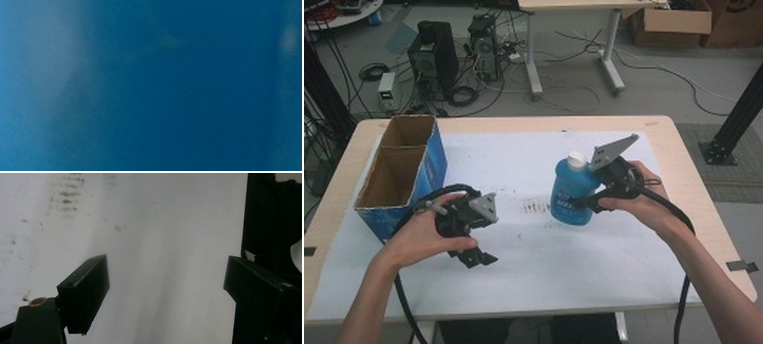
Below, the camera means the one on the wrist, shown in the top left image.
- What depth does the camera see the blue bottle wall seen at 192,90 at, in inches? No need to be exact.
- From the lens, the blue bottle wall seen at 192,90 is about 2 in away.
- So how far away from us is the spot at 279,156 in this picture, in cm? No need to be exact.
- The depth of the spot at 279,156 is 5 cm.
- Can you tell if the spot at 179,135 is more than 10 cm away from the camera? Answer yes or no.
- no
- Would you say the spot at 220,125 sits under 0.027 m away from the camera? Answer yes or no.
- no
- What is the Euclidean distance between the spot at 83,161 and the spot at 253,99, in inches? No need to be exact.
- In the real scene, the spot at 83,161 and the spot at 253,99 are separated by 1 in, point to point.
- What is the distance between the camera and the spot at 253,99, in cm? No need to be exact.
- The spot at 253,99 is at a depth of 5 cm.
